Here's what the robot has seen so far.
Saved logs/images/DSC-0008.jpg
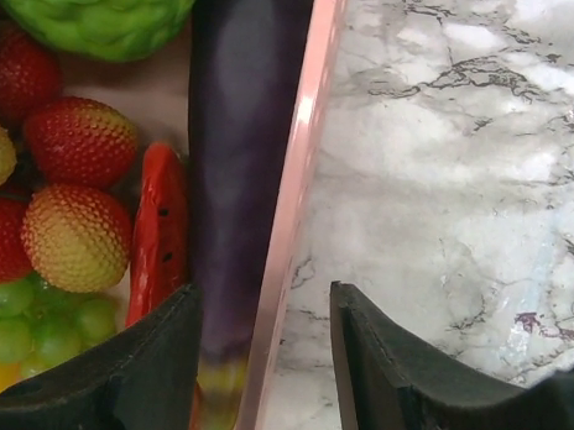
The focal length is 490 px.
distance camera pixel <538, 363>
205 mm
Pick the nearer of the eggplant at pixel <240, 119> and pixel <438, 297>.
the eggplant at pixel <240, 119>
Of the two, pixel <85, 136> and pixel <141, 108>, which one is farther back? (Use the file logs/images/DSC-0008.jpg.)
pixel <141, 108>
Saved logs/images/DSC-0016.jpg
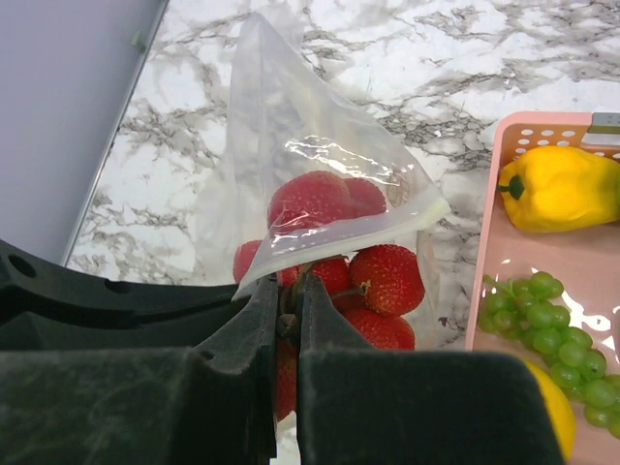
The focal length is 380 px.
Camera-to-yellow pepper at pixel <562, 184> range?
293 mm
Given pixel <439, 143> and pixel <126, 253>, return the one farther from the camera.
pixel <126, 253>
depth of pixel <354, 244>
138 mm
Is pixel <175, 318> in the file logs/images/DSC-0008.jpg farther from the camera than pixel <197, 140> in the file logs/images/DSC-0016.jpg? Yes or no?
no
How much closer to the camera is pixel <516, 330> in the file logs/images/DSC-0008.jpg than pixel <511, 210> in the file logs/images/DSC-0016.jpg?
134 mm
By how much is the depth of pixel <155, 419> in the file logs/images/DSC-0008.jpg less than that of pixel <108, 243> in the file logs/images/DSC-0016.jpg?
437 mm
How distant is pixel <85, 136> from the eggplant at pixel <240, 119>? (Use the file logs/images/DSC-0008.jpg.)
54 mm
